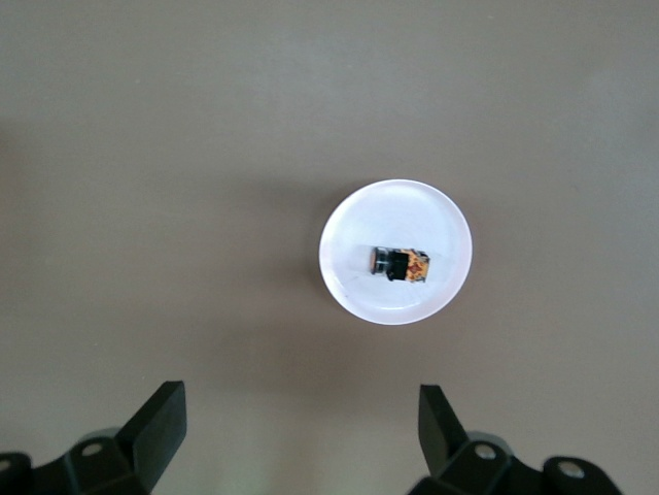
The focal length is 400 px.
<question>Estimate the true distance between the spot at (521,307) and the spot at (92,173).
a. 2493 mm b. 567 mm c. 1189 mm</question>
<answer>b</answer>
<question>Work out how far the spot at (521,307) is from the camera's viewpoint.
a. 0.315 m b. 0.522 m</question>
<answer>b</answer>
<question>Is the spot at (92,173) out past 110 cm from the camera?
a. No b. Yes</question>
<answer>a</answer>
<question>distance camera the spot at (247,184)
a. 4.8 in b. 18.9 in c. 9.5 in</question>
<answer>b</answer>
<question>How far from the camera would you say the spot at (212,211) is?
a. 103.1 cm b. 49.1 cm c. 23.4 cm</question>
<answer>b</answer>
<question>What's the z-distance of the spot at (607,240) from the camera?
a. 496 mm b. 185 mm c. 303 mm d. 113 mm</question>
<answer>a</answer>
